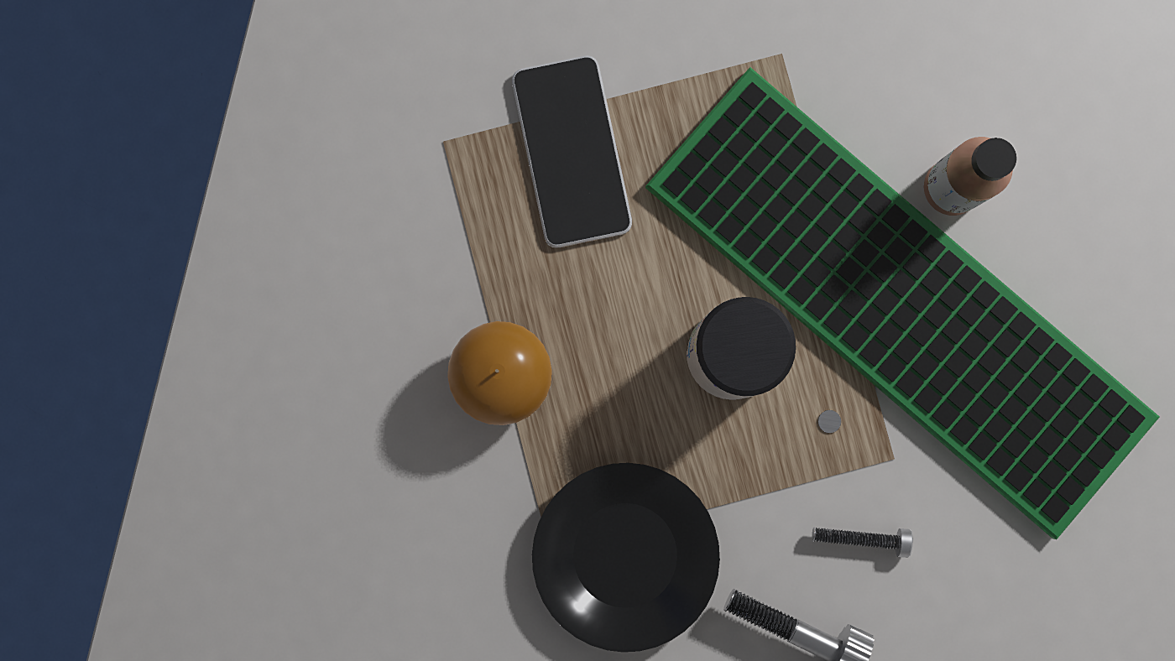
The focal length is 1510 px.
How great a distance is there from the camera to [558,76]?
1235mm

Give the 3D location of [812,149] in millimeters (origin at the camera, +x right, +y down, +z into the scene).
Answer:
(182, -146, 1223)

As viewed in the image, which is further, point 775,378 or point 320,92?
point 320,92

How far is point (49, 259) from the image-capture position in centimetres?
206.6

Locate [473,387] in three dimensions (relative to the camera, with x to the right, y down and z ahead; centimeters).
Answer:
(-8.7, 4.4, 115.5)

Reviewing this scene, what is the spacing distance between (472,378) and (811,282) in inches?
11.26

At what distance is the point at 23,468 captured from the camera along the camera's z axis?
204.6 cm

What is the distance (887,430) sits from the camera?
1.227 metres

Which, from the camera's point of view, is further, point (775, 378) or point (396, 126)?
point (396, 126)

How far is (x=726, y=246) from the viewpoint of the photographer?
1.221 metres

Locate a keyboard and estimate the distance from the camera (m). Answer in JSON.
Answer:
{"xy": [902, 303], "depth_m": 1.218}

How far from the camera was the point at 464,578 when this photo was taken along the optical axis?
121.6 centimetres

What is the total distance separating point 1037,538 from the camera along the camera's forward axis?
1.221 metres

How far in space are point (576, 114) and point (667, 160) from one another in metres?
0.084

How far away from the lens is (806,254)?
3.994 ft

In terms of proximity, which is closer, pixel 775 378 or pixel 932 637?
pixel 775 378

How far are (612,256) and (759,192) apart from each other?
5.09 inches

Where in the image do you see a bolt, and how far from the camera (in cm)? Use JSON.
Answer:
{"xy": [801, 632], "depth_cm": 118.2}

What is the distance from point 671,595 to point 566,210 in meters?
0.321
